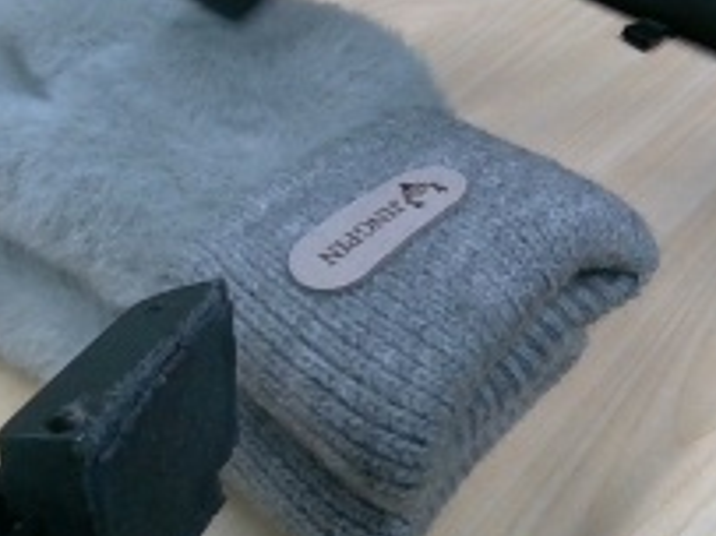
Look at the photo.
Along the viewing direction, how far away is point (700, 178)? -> 24.3cm.
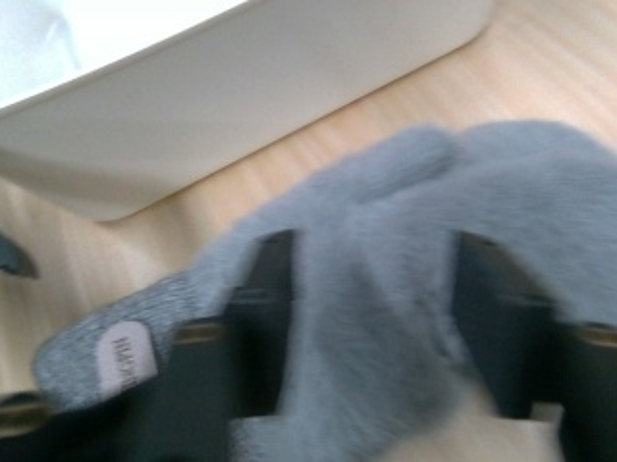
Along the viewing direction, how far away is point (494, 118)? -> 21.1cm.
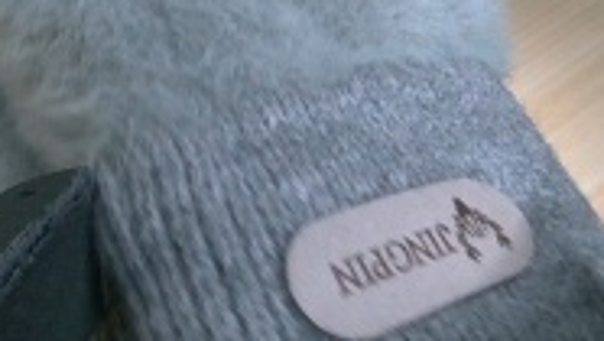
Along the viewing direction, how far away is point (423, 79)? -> 11.5cm.
